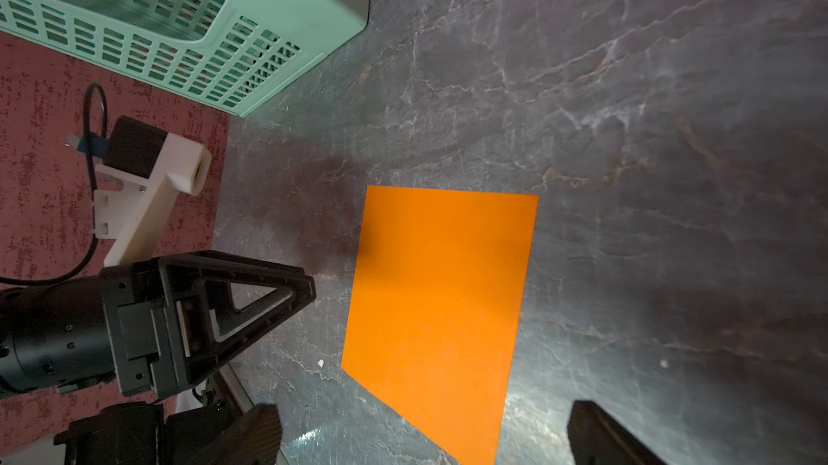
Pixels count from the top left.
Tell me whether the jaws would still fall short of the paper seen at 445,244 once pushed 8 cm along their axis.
Yes

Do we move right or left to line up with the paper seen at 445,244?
right

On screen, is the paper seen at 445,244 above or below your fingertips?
Above

